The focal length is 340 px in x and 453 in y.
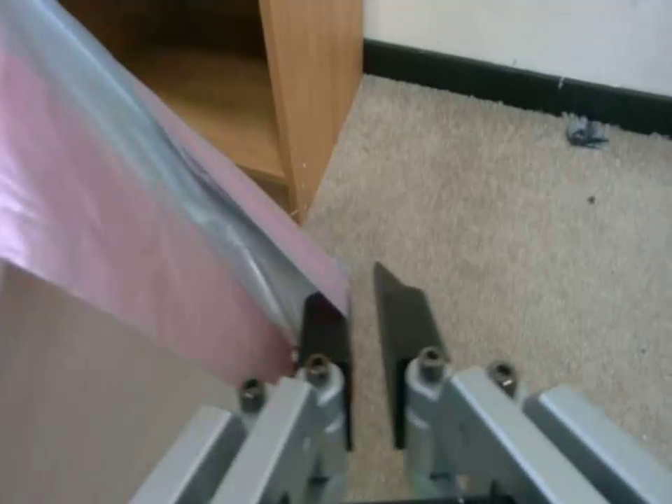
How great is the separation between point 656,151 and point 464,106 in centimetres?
32.9

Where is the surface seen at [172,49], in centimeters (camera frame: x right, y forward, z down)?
(-30.9, 63.0, -28.8)

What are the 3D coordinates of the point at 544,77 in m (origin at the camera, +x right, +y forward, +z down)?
(0.362, 0.587, -0.231)

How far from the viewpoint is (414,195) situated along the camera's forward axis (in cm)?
54.2

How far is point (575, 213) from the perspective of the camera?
52.6 cm

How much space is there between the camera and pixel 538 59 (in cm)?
57.9

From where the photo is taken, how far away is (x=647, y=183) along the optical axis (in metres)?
0.55

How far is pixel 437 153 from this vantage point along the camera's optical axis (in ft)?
1.91

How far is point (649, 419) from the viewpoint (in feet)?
1.29

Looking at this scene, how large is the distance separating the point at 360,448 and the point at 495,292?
0.24 metres

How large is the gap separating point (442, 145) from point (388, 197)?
0.13 metres

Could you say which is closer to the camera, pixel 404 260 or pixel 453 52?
pixel 404 260

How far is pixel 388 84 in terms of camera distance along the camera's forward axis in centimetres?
67.0

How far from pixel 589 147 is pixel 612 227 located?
13.1 cm

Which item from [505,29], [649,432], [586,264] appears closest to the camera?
[649,432]

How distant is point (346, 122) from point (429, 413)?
579 mm

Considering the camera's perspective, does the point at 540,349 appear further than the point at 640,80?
No

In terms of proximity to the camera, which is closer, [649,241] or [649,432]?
[649,432]

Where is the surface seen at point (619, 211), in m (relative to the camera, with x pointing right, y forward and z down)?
(0.445, 0.529, -0.050)

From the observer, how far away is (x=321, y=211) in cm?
53.1

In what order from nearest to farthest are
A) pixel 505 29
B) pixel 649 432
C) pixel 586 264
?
pixel 649 432
pixel 586 264
pixel 505 29

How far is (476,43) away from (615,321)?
0.40m

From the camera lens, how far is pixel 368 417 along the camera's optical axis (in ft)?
1.27
